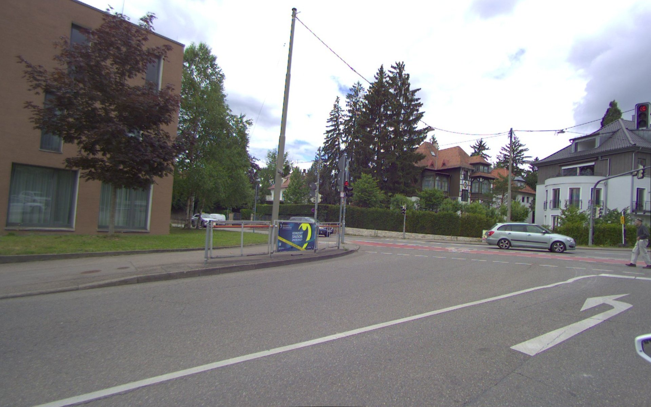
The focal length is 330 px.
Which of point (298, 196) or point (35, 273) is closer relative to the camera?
point (35, 273)

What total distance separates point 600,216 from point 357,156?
30115 millimetres

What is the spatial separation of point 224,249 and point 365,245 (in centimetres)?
680

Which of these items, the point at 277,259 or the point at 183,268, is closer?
the point at 183,268

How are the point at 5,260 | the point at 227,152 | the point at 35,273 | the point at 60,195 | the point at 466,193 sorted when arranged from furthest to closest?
the point at 466,193, the point at 227,152, the point at 60,195, the point at 5,260, the point at 35,273

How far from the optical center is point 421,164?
49.6 m

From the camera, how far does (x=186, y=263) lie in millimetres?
8595

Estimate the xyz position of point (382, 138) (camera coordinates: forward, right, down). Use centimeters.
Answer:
(4679, 772, -909)

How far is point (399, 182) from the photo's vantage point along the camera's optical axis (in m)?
46.2

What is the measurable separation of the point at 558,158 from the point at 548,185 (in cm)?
499

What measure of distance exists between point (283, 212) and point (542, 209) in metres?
32.8

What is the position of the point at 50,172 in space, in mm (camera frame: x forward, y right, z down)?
(14886, -12377, -1433)

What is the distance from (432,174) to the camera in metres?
58.1

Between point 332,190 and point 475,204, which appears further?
point 332,190

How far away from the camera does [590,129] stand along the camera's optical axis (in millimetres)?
39864

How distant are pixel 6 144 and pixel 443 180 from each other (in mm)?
56915

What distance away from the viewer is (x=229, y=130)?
71.9 ft

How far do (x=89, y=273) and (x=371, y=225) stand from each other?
100ft

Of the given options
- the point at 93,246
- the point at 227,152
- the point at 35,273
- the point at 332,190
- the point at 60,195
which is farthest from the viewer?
the point at 332,190

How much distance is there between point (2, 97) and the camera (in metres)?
13.4

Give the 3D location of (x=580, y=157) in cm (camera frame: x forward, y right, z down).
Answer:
(4015, 3033, -562)

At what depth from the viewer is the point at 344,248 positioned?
13.2 m

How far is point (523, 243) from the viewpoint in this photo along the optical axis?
17992 millimetres
